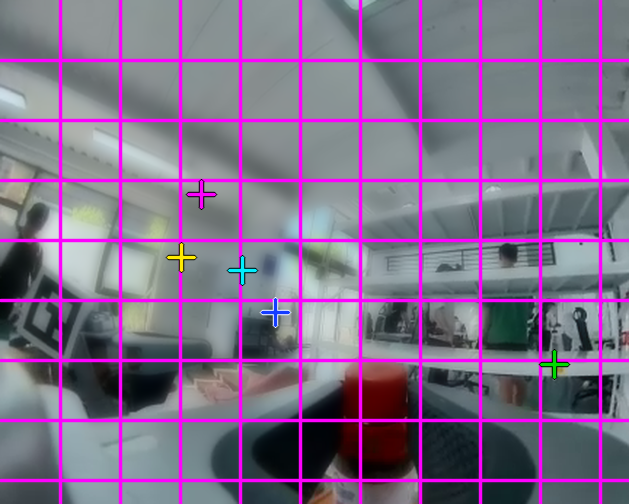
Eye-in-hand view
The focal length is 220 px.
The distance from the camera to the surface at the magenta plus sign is 3.58m.
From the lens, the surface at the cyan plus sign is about 4.38m away.
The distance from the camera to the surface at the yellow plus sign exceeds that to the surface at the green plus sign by 2.85m.
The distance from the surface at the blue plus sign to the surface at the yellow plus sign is 2.11m.
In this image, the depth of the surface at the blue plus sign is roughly 4.55m.
